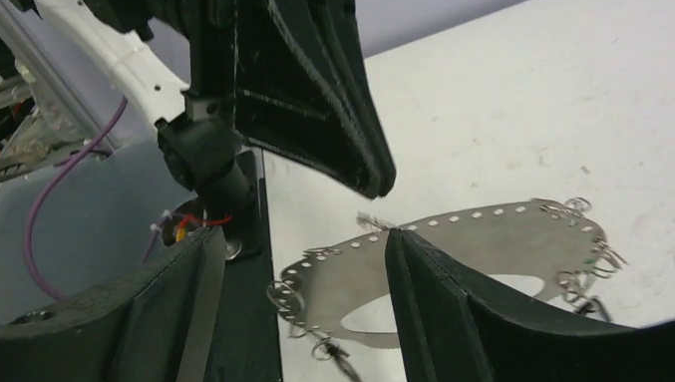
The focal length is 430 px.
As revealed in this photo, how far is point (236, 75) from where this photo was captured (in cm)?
19.3

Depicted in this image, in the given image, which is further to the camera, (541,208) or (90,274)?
(90,274)

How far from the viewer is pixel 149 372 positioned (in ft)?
0.264

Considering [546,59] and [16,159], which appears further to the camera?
[16,159]

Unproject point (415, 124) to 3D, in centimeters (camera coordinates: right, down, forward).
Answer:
(10.4, -9.0, 58.9)

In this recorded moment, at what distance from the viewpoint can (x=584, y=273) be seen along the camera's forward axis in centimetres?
38.9

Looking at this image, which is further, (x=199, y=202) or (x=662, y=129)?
(x=199, y=202)

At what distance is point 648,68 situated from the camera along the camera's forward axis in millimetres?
545

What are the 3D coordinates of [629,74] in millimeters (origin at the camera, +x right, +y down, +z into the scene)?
(359, -144, 546)

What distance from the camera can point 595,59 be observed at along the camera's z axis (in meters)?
0.585

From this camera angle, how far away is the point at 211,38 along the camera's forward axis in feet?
0.634

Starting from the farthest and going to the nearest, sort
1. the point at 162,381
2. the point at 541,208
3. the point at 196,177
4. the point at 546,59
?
1. the point at 546,59
2. the point at 196,177
3. the point at 541,208
4. the point at 162,381

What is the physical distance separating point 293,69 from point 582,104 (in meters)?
0.471

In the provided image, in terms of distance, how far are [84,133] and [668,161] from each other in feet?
2.733

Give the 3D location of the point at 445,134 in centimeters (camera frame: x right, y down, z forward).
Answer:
(13.7, -7.3, 56.0)

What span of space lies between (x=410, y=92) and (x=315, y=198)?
0.764 feet

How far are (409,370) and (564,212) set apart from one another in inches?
13.97

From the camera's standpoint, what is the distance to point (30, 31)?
0.621 metres

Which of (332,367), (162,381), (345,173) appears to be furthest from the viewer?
(332,367)

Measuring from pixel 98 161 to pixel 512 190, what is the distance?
27.18 inches

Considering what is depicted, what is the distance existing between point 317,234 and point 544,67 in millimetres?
392

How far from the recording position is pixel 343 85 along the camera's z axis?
0.175 meters

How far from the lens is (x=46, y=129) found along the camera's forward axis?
0.902 meters
